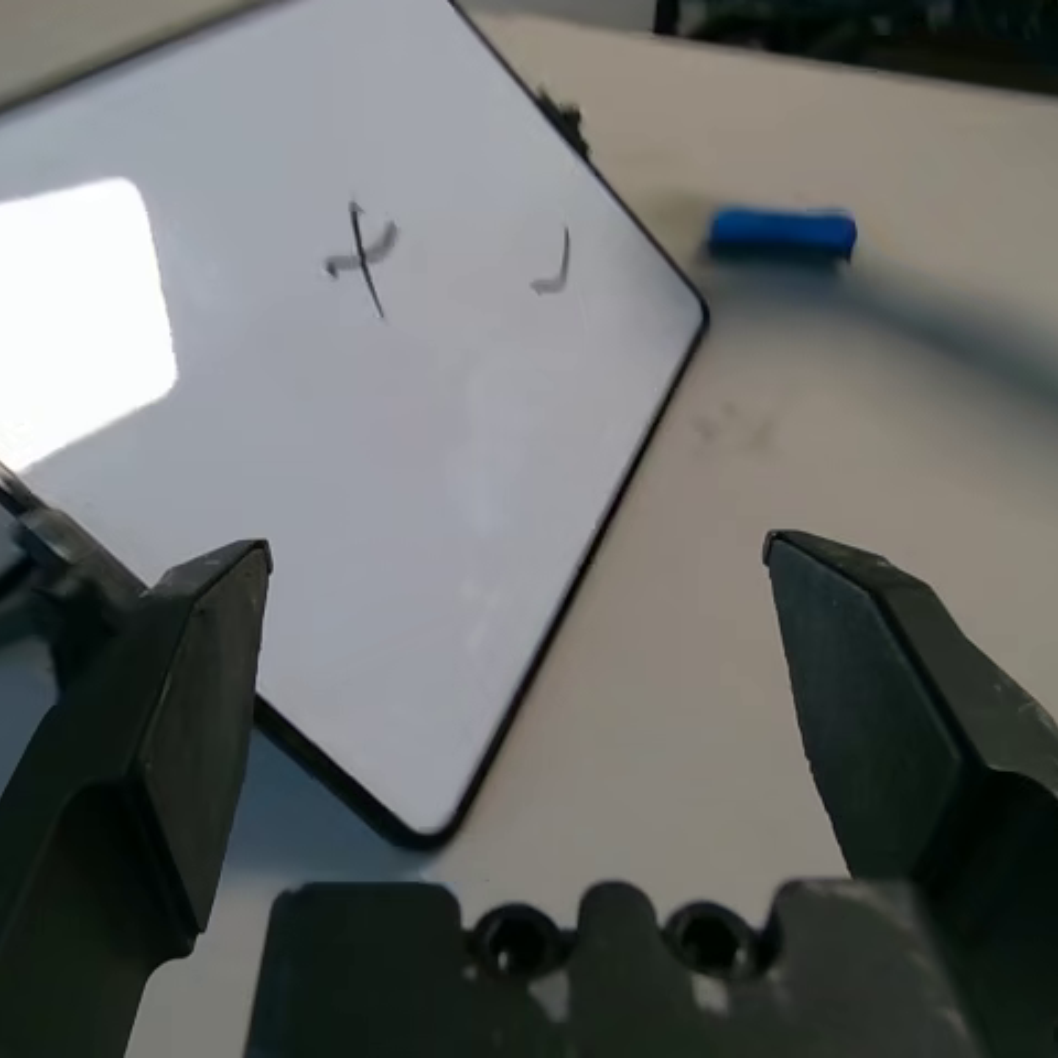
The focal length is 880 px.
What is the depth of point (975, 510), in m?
0.14
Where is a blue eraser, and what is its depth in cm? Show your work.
Location: (765, 232)
Endpoints: (710, 231), (856, 235)
Apparent size = sqrt((856 - 710)^2 + (235 - 231)^2) = 146 px
Physical size ≈ 3.2 cm
Depth = focal length * physical size / apparent size = 880 * 3.2 / 146 = 19.3 cm
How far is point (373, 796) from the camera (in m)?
0.10
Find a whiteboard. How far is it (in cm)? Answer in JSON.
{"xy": [113, 274], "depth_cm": 9.5}
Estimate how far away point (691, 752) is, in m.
0.11
